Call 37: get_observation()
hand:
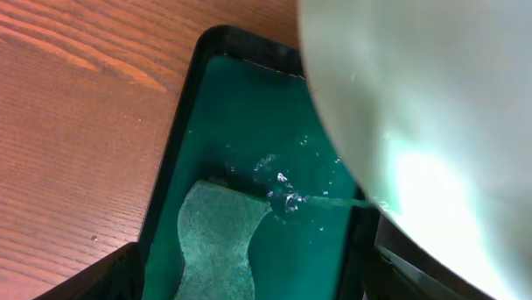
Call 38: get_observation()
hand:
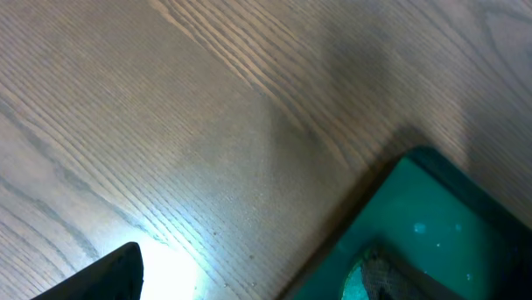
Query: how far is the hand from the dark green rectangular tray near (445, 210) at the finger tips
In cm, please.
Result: about 29.5 centimeters
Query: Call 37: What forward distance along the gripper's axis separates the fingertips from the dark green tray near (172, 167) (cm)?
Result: about 14.8 centimeters
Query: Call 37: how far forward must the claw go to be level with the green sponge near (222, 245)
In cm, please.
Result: about 10.6 centimeters
